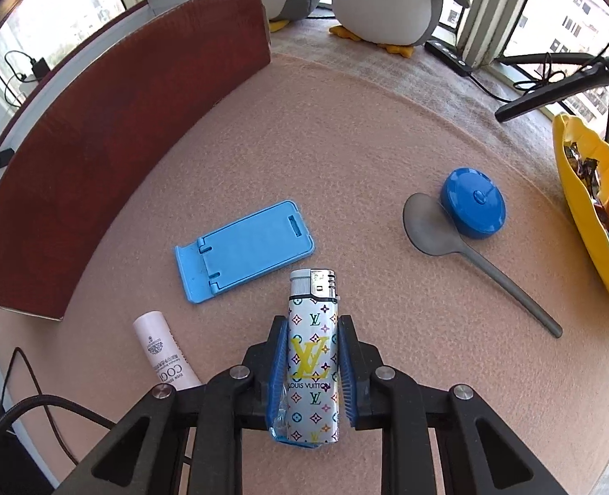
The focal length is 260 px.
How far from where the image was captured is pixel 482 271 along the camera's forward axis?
0.14 metres

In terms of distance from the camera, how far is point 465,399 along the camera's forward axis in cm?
5.7

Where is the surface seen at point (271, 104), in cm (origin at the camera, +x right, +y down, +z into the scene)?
(-2.7, -11.8, 18.9)

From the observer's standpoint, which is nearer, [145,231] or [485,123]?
[145,231]

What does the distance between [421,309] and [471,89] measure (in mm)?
253

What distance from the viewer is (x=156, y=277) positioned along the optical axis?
14.5 cm

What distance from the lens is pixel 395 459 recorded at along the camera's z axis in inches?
1.66

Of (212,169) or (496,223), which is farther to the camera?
(212,169)

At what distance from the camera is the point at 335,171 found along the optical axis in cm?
16.3

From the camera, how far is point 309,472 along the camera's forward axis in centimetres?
10.4

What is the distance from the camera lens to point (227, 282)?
0.452 feet

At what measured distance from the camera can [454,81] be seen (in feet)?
0.68

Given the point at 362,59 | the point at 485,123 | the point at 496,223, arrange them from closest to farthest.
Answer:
the point at 496,223
the point at 485,123
the point at 362,59

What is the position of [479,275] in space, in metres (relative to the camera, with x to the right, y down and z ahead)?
(0.110, 0.017, 0.136)

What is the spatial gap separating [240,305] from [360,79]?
0.698ft

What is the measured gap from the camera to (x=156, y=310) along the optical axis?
0.451 feet

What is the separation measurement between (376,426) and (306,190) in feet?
0.44

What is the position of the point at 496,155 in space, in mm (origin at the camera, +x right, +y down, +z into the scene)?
(164, -81, 167)

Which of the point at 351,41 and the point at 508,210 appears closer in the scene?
the point at 508,210

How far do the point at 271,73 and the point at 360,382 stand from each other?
0.25 metres

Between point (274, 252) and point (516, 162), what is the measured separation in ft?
0.75

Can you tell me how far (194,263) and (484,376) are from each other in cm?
19.0

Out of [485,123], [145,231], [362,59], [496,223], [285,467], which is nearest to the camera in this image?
[285,467]
